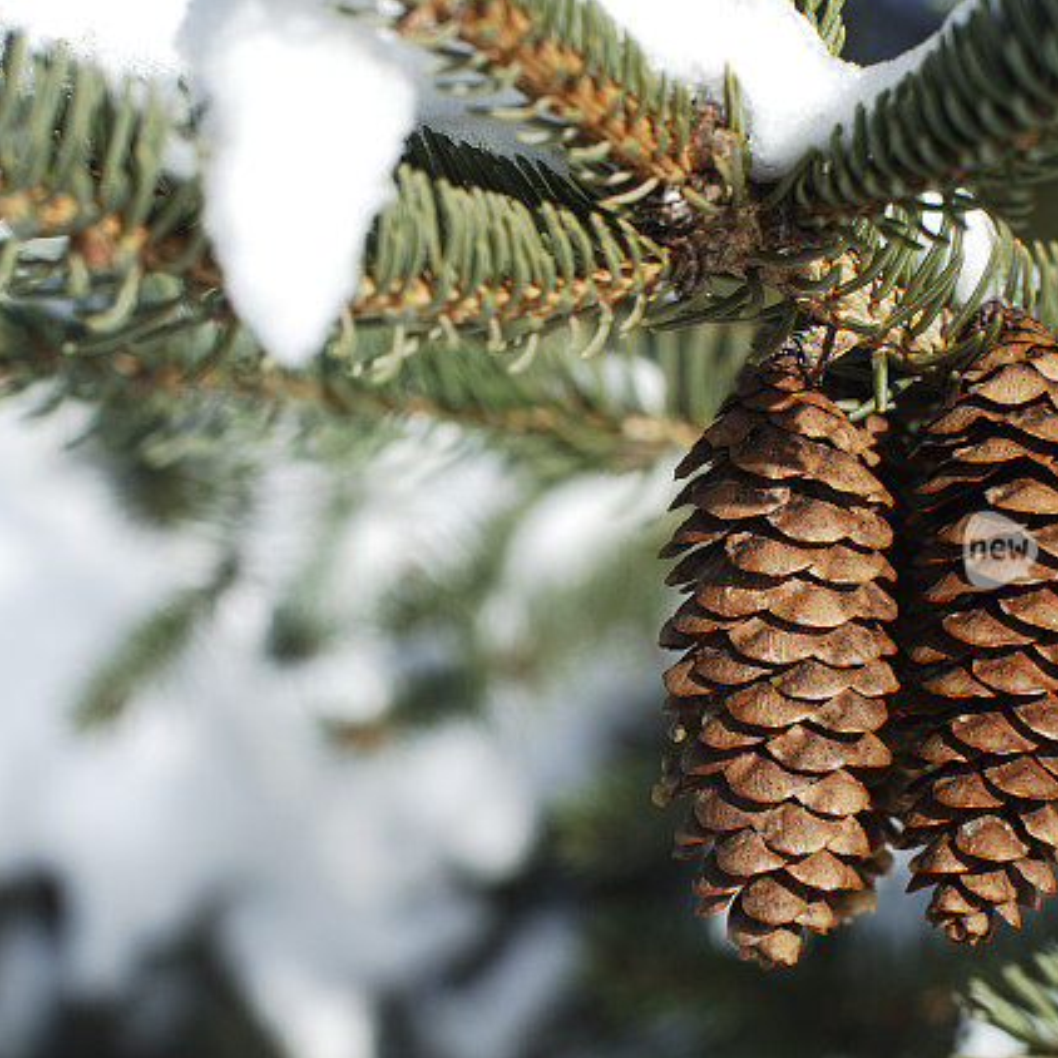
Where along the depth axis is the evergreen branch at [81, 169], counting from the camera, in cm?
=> 11.1
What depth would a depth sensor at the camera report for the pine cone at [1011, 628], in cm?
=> 13.8
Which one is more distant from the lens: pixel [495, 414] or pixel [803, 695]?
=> pixel [495, 414]
